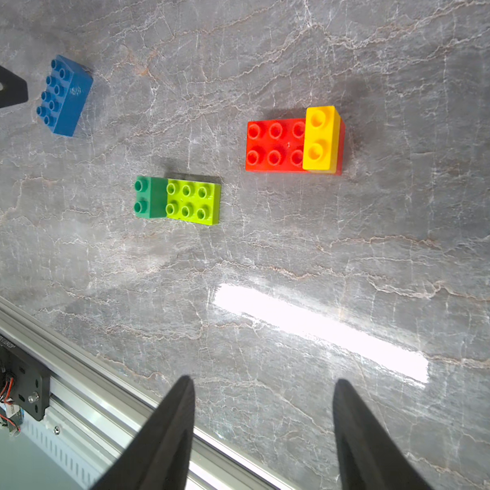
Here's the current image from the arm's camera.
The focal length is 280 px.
> Suppose the camera were aimed squarely at the dark-green brick at <150, 197>. Which way, right or left, should it pan to center the red brick at <274, 144>?
1. left 2. right
2
> To slide the dark-green brick at <150, 197> toward the centre of the photo, which side of it should you push on, right or left?
1. right 2. left
2
> If this photo were flipped top to bottom, would the red brick at <274, 144> appear to the left or right of the lime-green brick at <192, 202>?
1. right 2. left
1
> Adding atmospheric haze in post, where far objects fade toward gray, which of the yellow brick at <319, 137> or the lime-green brick at <192, 202> would keep more of its original color?
1. the yellow brick 2. the lime-green brick
1
> If they were matching objects, which would take up more pixels in this wrist-camera shot, the lime-green brick at <192, 202> or the yellow brick at <319, 137>?
1. the yellow brick 2. the lime-green brick
1
